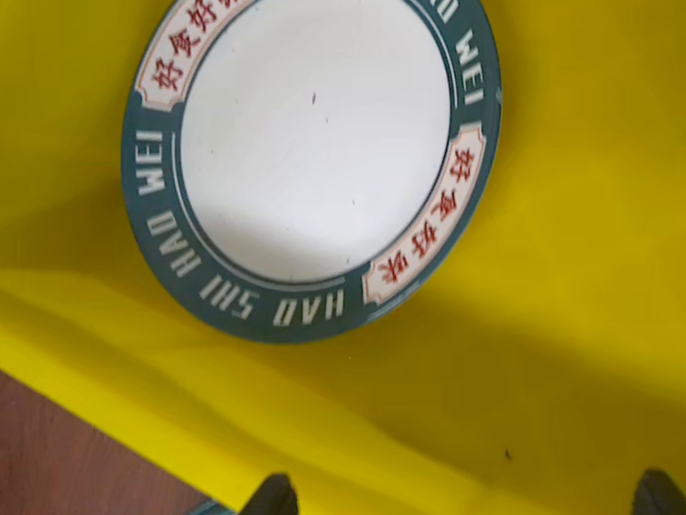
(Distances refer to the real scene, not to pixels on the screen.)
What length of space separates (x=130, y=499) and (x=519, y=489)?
20.1cm

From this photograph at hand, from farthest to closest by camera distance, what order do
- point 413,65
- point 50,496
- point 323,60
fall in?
point 50,496 → point 323,60 → point 413,65

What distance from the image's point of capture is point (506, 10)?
0.286 m

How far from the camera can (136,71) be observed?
0.345 m

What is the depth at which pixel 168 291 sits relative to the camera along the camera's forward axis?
1.064 feet

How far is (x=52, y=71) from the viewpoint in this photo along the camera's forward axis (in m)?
0.323

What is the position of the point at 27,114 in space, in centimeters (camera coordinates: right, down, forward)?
(-14.5, -6.7, 32.2)

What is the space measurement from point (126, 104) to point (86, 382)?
0.510 ft

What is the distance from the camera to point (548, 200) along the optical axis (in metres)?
0.272

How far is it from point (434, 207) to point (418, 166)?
22 millimetres

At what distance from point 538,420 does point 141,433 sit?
0.152 m

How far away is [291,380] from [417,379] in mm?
60

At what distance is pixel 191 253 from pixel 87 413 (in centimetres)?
10.2

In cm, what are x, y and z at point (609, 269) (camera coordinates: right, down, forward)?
(11.7, 0.5, 25.8)

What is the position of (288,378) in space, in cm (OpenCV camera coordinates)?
(-2.2, 5.0, 31.4)

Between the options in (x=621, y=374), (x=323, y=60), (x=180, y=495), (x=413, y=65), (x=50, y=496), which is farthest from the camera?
(x=50, y=496)

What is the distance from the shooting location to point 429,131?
0.289m

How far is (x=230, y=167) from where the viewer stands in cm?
33.6

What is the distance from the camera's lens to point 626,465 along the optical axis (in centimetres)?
25.0

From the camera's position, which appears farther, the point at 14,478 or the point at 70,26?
the point at 14,478

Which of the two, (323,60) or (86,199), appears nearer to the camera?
(323,60)

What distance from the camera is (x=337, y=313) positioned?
288 millimetres

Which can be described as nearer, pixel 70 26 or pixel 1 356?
pixel 1 356
